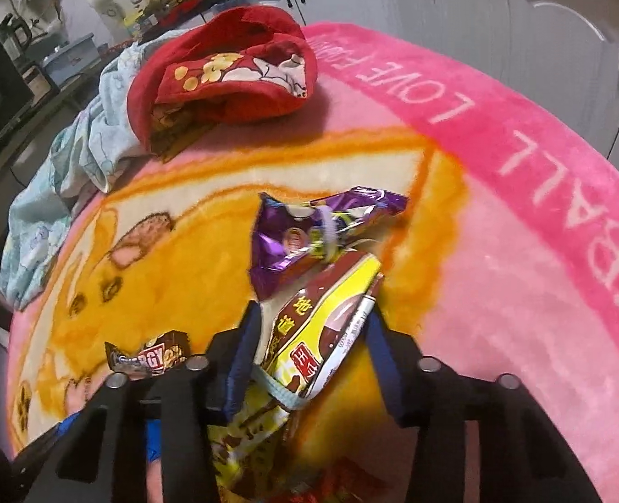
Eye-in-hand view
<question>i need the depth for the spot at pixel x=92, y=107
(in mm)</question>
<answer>Estimated at 287 mm.</answer>
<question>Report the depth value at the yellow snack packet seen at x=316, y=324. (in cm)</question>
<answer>About 10.6 cm.</answer>
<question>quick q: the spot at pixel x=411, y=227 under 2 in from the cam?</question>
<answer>No</answer>
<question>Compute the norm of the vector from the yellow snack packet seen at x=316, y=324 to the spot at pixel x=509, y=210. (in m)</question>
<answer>Roughly 0.120 m in a straight line.</answer>
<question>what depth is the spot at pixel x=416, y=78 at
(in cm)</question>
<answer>The depth is 21.5 cm.</answer>
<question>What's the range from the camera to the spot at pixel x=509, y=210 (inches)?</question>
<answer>Around 5.0 in.</answer>
